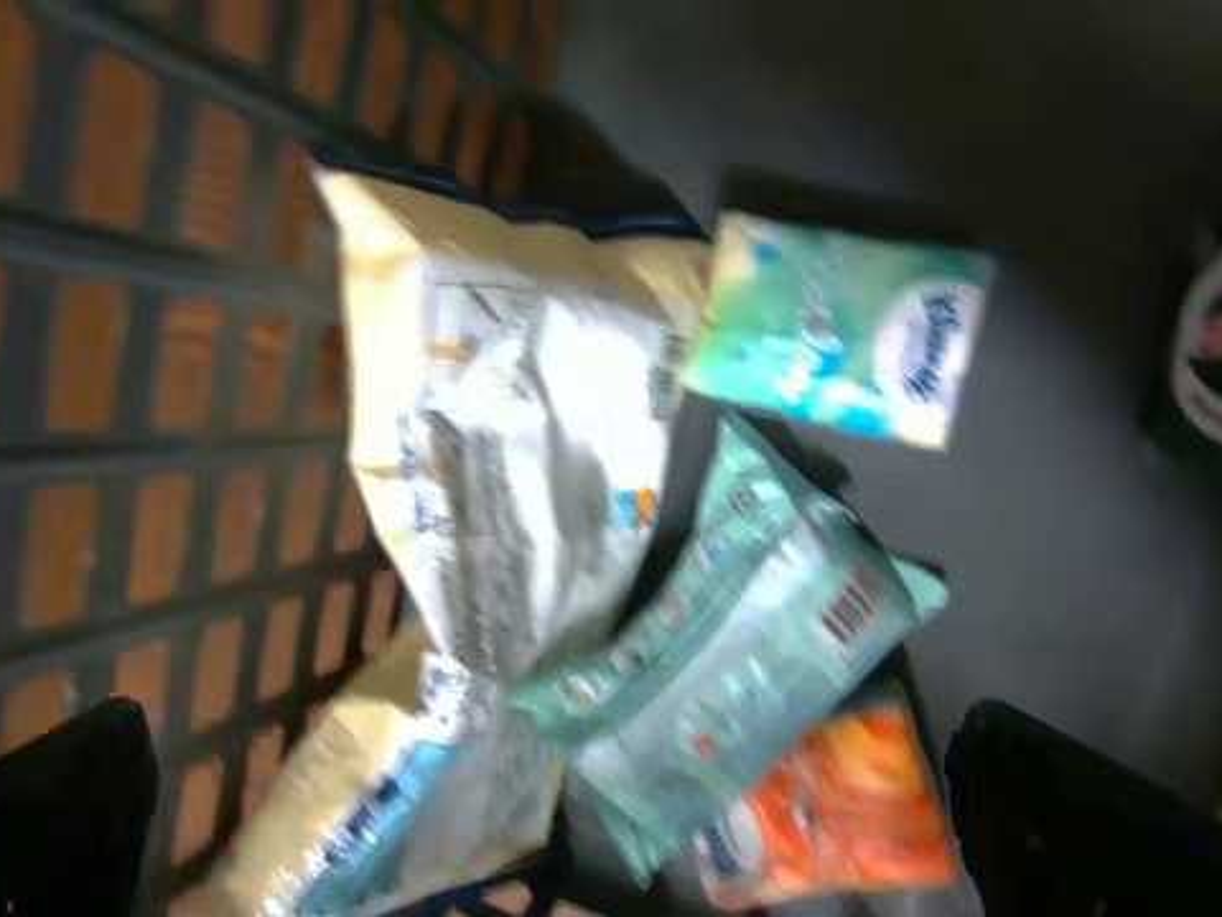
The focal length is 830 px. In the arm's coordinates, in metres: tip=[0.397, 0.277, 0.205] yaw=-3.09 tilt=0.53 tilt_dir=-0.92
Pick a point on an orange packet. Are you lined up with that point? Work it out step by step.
Orange packet: at (859, 790)
Where the gripper would land: (701, 565)
Offset right in the picture ≈ 0.044 m
Offset up in the picture ≈ -0.062 m
Picture right, in the arm's axes = (cos(yaw), sin(yaw)) = (cos(-3.09), sin(-3.09)) = (-0.999, -0.052)
Picture up, in the arm's axes = (-sin(yaw), cos(yaw)) = (0.052, -0.999)
Move = offset right × picture right + offset up × picture up = 0.044 × (-0.999, -0.052) + (-0.062) × (0.052, -0.999) = (-0.047, 0.060) m
Goal = tip + move = (0.397, 0.277) + (-0.047, 0.060) = (0.350, 0.337) m
Distance to move = √((-0.047)² + 0.060²) = 0.076 m
Lined up (within 0.02 m)? 0.076 ≥ 0.02, so no
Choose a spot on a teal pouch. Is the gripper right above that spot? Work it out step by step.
Teal pouch: at (744, 635)
Where the gripper would land: (701, 565)
Offset right in the picture ≈ 0.012 m
Offset up in the picture ≈ -0.020 m
Picture right, in the arm's axes = (cos(yaw), sin(yaw)) = (cos(-3.09), sin(-3.09)) = (-0.999, -0.052)
Picture up, in the arm's axes = (-sin(yaw), cos(yaw)) = (0.052, -0.999)
Move = offset right × picture right + offset up × picture up = 0.012 × (-0.999, -0.052) + (-0.020) × (0.052, -0.999) = (-0.013, 0.019) m
Goal = tip + move = (0.397, 0.277) + (-0.013, 0.019) = (0.384, 0.296) m
Distance to move = √((-0.013)² + 0.019²) = 0.023 m
Lined up (within 0.02 m)? 0.023 ≥ 0.02, so no
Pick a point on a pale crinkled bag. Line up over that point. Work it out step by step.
Pale crinkled bag: at (484, 436)
Where the gripper would land: (701, 565)
Offset right in the picture ≈ -0.039 m
Offset up in the picture ≈ 0.036 m
Picture right, in the arm's axes = (cos(yaw), sin(yaw)) = (cos(-3.09), sin(-3.09)) = (-0.999, -0.052)
Picture up, in the arm's axes = (-sin(yaw), cos(yaw)) = (0.052, -0.999)
Move = offset right × picture right + offset up × picture up = -0.039 × (-0.999, -0.052) + 0.036 × (0.052, -0.999) = (0.041, -0.034) m
Goal = tip + move = (0.397, 0.277) + (0.041, -0.034) = (0.438, 0.243) m
Distance to move = √(0.041² + (-0.034)²) = 0.053 m
Lined up already (within 0.02 m)? 0.053 ≥ 0.02, so no
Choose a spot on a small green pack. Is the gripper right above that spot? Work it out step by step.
Small green pack: at (841, 332)
Where the gripper would land: (701, 565)
Offset right in the picture ≈ 0.036 m
Offset up in the picture ≈ 0.065 m
Picture right, in the arm's axes = (cos(yaw), sin(yaw)) = (cos(-3.09), sin(-3.09)) = (-0.999, -0.052)
Picture up, in the arm's axes = (-sin(yaw), cos(yaw)) = (0.052, -0.999)
Move = offset right × picture right + offset up × picture up = 0.036 × (-0.999, -0.052) + 0.065 × (0.052, -0.999) = (-0.033, -0.067) m
Goal = tip + move = (0.397, 0.277) + (-0.033, -0.067) = (0.364, 0.210) m
Distance to move = √((-0.033)² + (-0.067)²) = 0.075 m
Lined up (within 0.02 m)? 0.075 ≥ 0.02, so no
